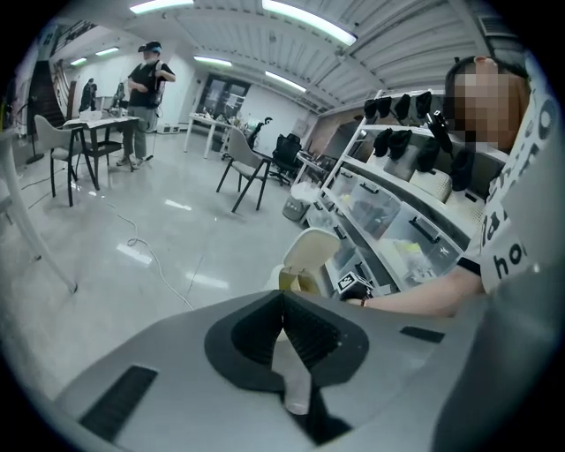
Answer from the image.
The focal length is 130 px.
pixel of the bin = 305,260
Euclidean the spot at 191,249–the spot at 267,132 = 5.2 metres
